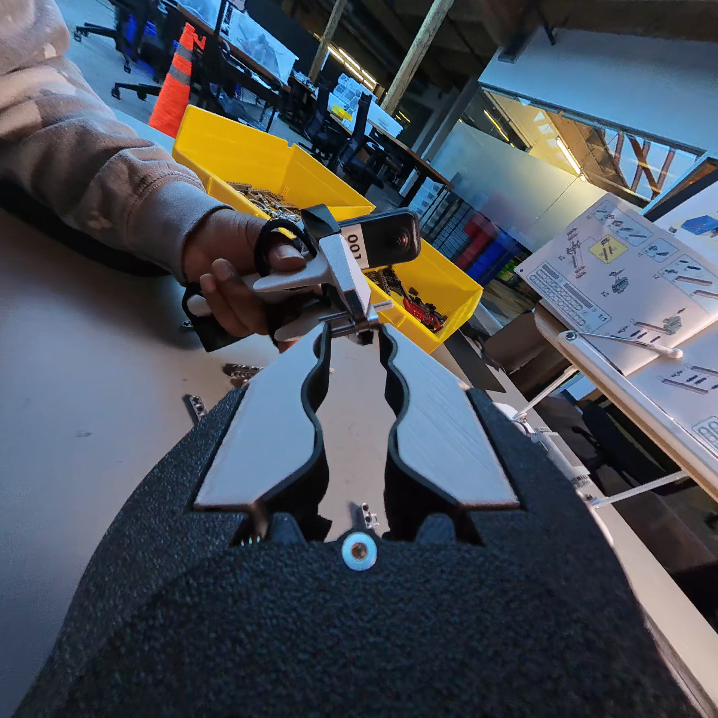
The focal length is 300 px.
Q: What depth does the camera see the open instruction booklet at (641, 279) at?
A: around 33.0 centimetres
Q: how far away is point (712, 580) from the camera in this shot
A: around 124.2 centimetres
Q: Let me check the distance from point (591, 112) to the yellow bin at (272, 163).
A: around 488.4 centimetres
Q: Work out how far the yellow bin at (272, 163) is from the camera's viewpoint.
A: around 58.2 centimetres
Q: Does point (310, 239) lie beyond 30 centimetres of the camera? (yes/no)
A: no
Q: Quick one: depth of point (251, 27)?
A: around 203.1 centimetres
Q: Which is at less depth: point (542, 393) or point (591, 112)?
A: point (542, 393)
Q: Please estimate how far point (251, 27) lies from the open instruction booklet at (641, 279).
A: around 293.1 centimetres
